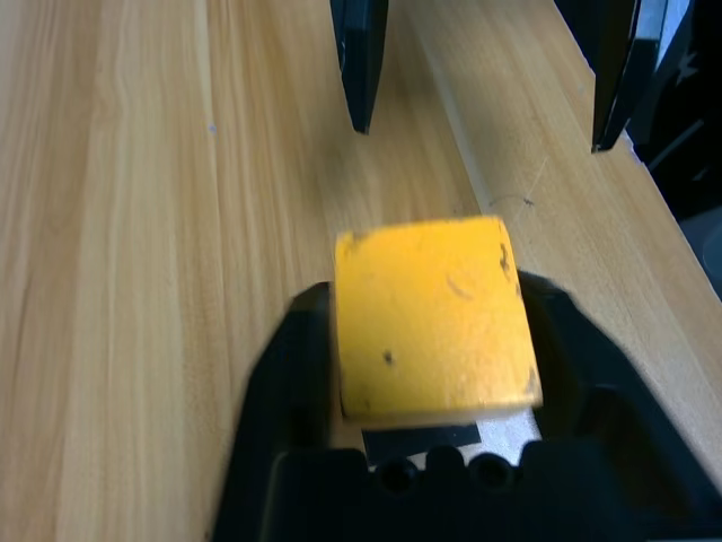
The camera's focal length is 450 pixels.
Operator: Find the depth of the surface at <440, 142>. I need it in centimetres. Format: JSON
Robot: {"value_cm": 26.0}
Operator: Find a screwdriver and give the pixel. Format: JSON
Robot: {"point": null}
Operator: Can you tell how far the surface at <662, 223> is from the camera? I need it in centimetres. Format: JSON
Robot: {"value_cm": 23.4}
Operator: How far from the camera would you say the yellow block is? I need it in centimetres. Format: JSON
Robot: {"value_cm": 9.8}
